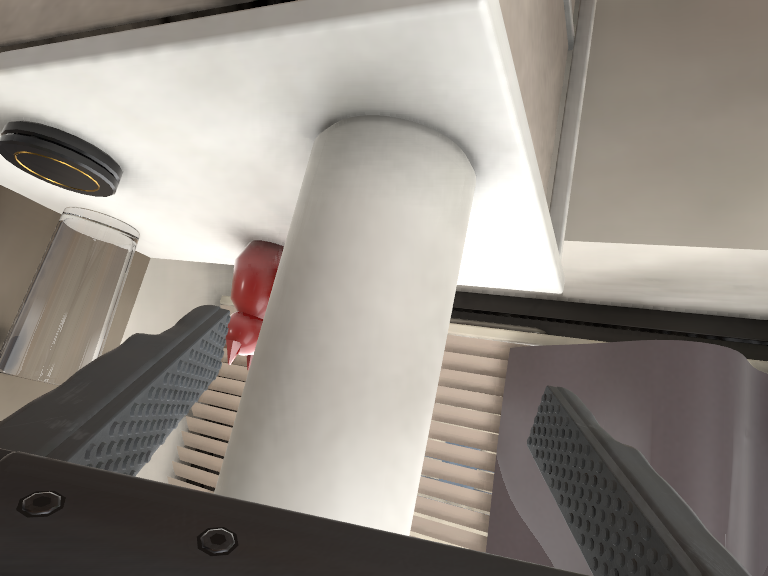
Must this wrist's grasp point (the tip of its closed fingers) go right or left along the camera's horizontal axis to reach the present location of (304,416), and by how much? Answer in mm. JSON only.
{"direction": "left", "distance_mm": 30}

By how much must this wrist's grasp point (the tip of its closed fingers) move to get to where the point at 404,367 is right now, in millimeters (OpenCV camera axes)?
(9, 1, 35)

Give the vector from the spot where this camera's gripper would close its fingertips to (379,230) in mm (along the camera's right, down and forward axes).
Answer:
(-2, -56, 41)

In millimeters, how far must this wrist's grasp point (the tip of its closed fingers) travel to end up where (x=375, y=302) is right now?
43

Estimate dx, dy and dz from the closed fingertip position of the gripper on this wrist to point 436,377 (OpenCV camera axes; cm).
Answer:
(2.4, 0.9, 5.5)

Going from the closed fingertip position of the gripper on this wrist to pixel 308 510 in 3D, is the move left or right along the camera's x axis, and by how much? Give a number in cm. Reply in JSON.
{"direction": "left", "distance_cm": 2.8}

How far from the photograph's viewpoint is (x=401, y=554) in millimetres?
68

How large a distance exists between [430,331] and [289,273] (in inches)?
2.65

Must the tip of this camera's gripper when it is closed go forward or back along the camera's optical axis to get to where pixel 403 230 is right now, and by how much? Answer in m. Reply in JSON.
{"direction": "forward", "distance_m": 0.044}

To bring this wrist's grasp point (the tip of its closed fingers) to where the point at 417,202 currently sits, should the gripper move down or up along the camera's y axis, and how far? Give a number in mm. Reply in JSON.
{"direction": "up", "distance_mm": 69}

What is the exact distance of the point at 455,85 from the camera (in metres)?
0.213

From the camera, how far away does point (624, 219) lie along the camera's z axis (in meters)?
0.485

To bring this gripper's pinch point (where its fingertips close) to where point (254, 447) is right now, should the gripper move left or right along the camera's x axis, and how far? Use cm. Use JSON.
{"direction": "left", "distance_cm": 5.1}

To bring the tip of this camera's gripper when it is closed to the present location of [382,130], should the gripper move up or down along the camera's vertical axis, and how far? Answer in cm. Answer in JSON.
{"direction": "up", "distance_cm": 10.3}

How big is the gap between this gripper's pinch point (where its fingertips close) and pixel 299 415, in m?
0.043

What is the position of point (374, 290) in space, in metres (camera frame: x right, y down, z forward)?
(-0.004, 0.001, 0.218)

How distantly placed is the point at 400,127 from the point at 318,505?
0.531 ft

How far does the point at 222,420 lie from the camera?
762 mm

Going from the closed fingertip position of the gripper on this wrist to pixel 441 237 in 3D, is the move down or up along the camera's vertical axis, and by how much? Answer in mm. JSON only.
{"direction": "up", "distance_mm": 54}

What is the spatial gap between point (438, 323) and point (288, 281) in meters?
0.069
